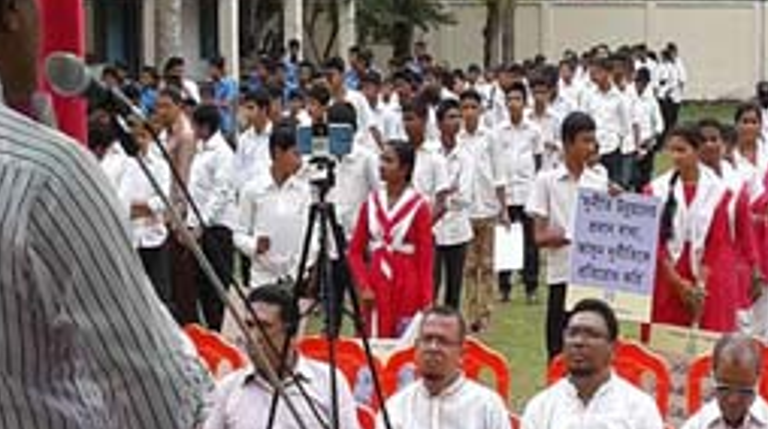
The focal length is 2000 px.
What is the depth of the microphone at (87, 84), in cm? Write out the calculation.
Edge pixels: (45, 77), (140, 107)
Real span across the view ≈ 14.7 cm
Apparent span = √((140 − 45)² + (107 − 77)²) = 100 px
Distance = focal length × real span ÷ apparent span = 2000 × 14.7 ÷ 100 = 294.0 cm
